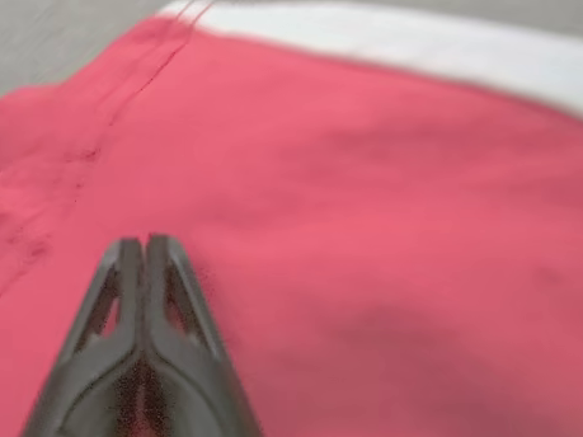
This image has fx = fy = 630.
In this picture, how far from the camera is the point at column 172, row 111 in cm? Answer: 12.6 centimeters
Using depth, how far is the point at column 208, row 161 from the point at column 172, row 111 in cm? Answer: 1.7 centimeters
The point at column 102, row 128 — depth in cm? Answer: 12.2 centimeters
Is the point at column 106, row 136 less than 8 centimeters away from where the picture was taken? Reply YES or NO. Answer: NO
Tell me if the point at column 208, row 161 is beyond 7 centimeters from the camera. Reply YES or NO. Answer: YES
How far is the point at column 106, row 136 to the point at column 215, row 144 in cm? Answer: 2.2 centimeters
